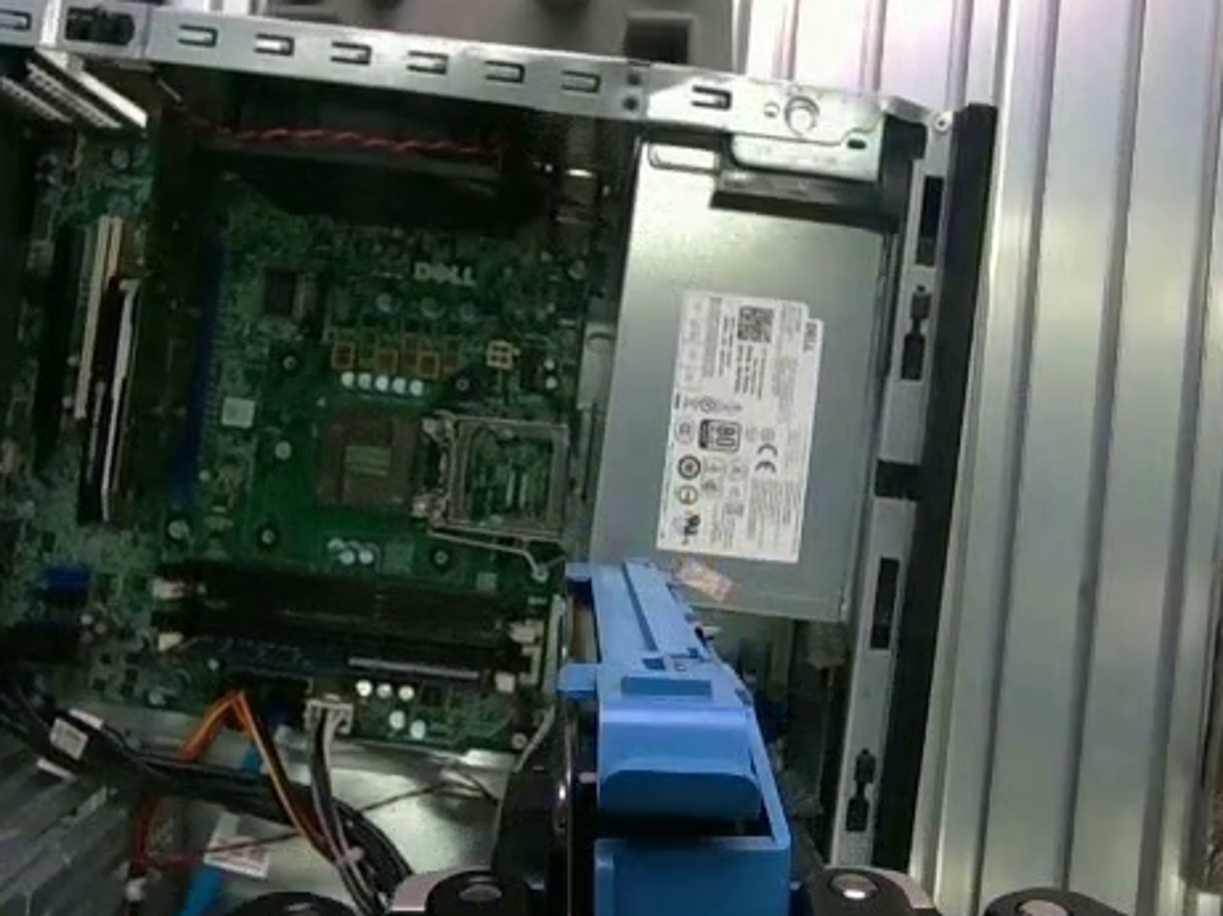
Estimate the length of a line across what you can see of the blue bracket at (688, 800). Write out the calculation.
True size ≈ 2.1 cm
Endpoints: (596, 810), (776, 792)
Apparent size = √((776 − 596)² + (810 − 792)²) = 181 px
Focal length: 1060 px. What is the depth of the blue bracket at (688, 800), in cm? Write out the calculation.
Distance = focal length × true size / apparent size = 1060 × 2.1 / 181 = 12.3 cm
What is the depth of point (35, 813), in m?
0.372
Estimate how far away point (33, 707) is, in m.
0.389
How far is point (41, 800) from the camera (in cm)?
38.6
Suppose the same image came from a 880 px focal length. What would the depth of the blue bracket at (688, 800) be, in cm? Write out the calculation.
Distance = focal length × true size / apparent size = 880 × 2.1 / 181 = 10.2 cm
